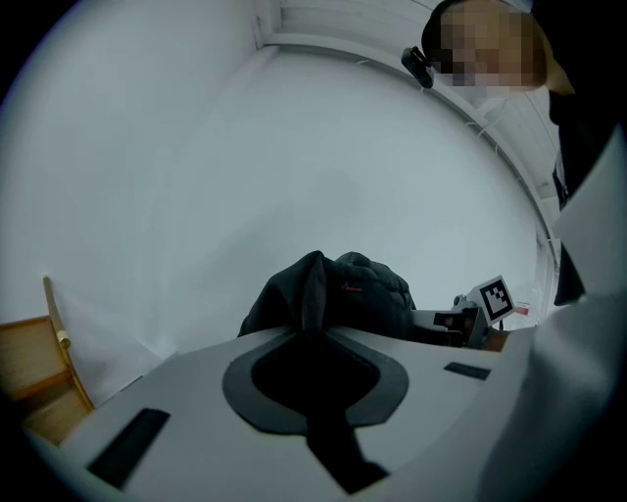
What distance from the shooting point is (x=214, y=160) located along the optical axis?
555mm

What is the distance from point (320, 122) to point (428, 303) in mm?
1100

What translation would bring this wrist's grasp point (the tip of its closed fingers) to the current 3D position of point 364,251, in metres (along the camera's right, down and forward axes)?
(0.220, -0.053, 0.511)

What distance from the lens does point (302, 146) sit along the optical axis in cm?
60.0

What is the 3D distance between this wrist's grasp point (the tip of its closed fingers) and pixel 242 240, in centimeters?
56.4

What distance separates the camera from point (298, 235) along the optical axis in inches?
23.60

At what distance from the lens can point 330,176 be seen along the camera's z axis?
0.612 metres

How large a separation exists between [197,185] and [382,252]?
0.906m

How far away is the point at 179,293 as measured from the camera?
550 mm

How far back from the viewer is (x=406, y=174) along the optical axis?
0.640 m

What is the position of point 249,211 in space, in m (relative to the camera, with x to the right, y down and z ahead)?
(-0.265, -0.169, 0.581)

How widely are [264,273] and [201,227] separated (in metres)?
0.351

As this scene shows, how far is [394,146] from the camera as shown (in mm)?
636

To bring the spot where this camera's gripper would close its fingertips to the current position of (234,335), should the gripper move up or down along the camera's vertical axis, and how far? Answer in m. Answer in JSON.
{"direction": "down", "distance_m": 0.324}

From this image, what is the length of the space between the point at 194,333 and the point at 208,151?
0.892 meters

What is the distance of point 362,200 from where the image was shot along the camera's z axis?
62.4 centimetres

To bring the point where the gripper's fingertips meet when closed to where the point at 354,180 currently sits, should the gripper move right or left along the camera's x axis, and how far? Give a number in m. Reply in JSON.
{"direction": "right", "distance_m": 0.181}

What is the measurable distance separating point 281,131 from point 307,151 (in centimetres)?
17.1

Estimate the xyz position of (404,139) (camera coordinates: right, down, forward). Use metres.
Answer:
(0.519, -0.635, 0.639)

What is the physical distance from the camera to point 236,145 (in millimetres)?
566

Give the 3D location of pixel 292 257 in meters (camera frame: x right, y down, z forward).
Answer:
(-0.082, 0.024, 0.595)

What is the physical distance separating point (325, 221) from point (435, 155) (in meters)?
0.837
